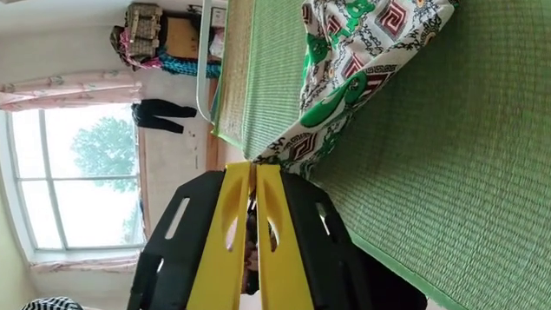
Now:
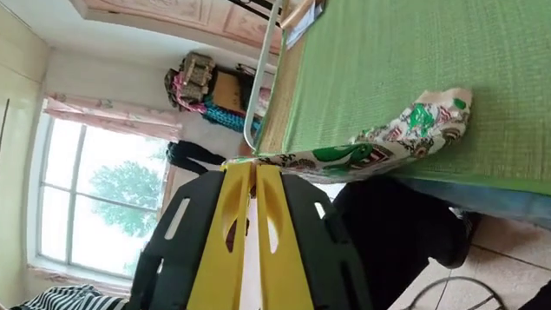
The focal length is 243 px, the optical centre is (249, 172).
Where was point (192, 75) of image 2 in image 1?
[138, 30]
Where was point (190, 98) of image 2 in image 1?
[141, 56]
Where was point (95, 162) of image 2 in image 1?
[63, 144]
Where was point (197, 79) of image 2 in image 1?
[145, 33]
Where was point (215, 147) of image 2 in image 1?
[181, 98]
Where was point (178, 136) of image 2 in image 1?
[139, 96]
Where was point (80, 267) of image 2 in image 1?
[79, 250]
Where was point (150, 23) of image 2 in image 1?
out of view
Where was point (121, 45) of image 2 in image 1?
[56, 16]
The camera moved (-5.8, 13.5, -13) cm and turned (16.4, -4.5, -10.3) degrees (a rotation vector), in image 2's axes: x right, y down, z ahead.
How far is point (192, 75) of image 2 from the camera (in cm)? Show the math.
Match in image 1: (138, 30)
Lens distortion: too large to triangulate
Depth by eye ≈ 228.9 cm
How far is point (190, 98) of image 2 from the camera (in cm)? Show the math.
Match in image 1: (141, 56)
Lens distortion: too large to triangulate
Depth by eye ≈ 234.0 cm
